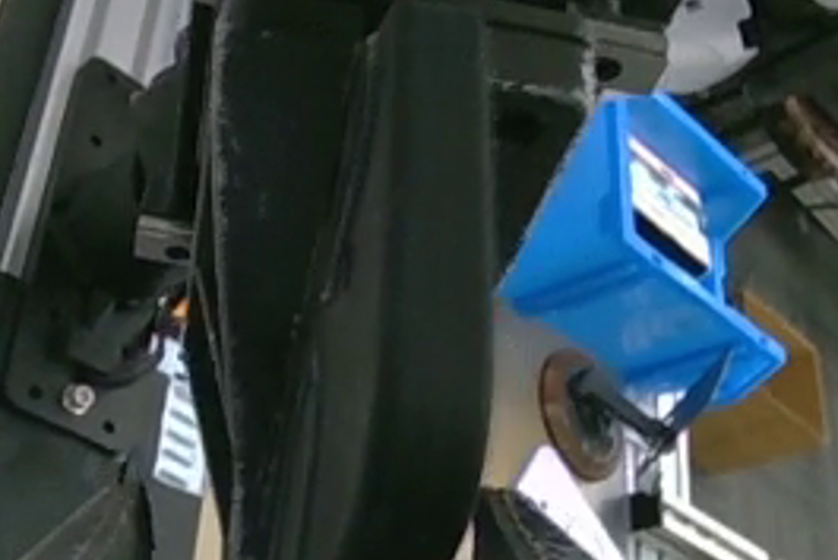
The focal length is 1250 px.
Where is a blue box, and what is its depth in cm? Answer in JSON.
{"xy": [615, 302], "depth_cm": 83.1}
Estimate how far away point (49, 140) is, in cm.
59.1
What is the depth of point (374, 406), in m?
0.124
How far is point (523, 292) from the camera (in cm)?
84.5
